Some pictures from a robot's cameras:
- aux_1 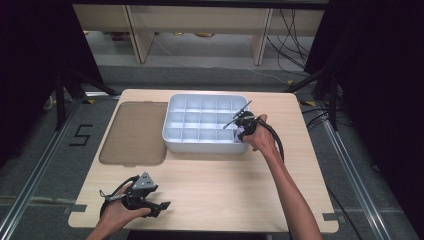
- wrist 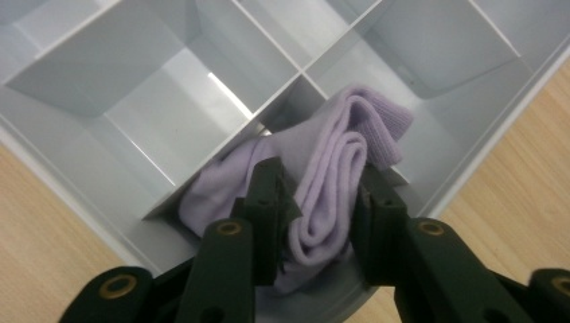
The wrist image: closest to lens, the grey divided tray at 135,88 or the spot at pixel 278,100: the spot at pixel 278,100
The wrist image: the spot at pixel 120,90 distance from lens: 0.142 m
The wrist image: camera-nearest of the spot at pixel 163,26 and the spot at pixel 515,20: the spot at pixel 163,26
